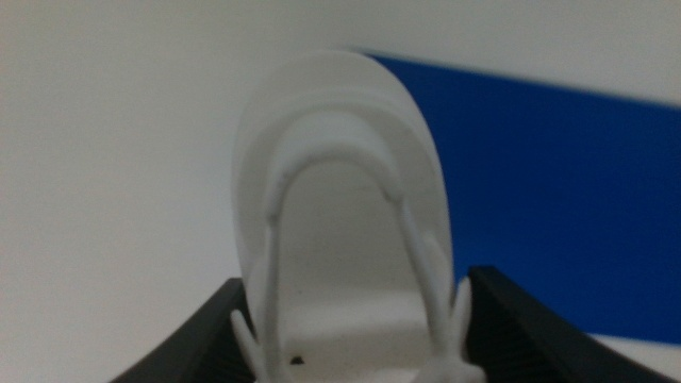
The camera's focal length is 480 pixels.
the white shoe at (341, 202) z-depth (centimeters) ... 12
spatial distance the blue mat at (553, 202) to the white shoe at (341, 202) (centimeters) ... 10
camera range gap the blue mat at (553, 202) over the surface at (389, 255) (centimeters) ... 8
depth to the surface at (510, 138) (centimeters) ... 18
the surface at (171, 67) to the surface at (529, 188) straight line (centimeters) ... 14
